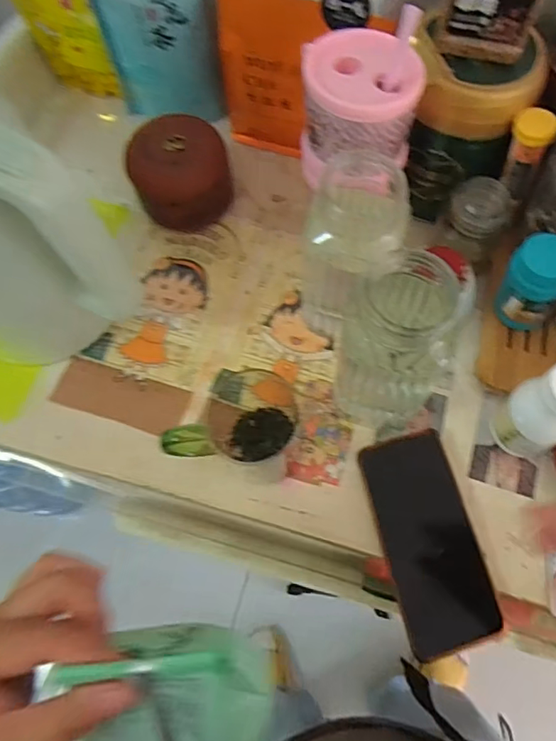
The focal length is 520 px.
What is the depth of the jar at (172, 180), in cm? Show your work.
Opposite edges: (179, 114), (179, 231)
True size ≈ 12.4 cm
Size in pixels = 231 − 114 = 117 px
Distance = focal length × true size ÷ size in pixels = 520 × 12.4 ÷ 117 = 55.1 cm
